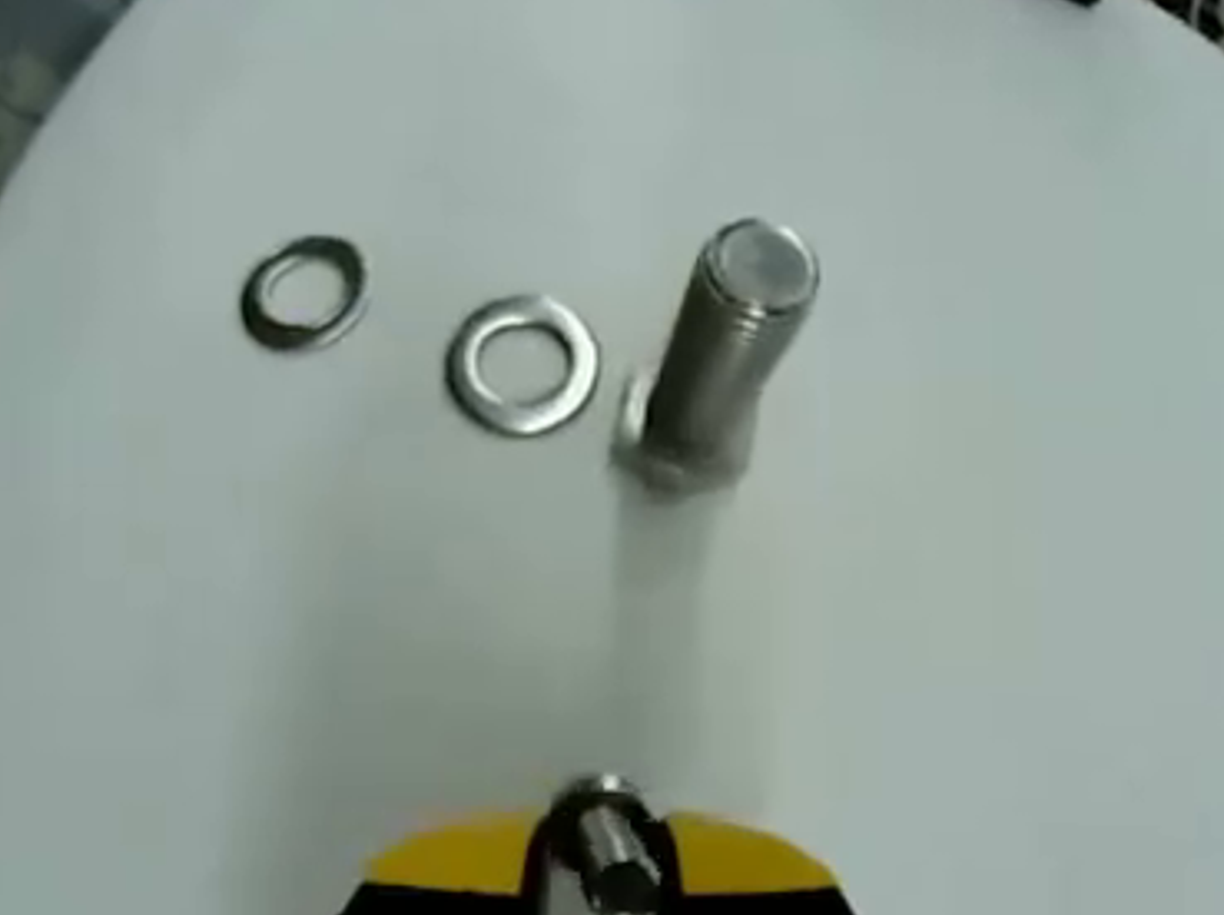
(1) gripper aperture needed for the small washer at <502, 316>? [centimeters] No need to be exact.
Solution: 3
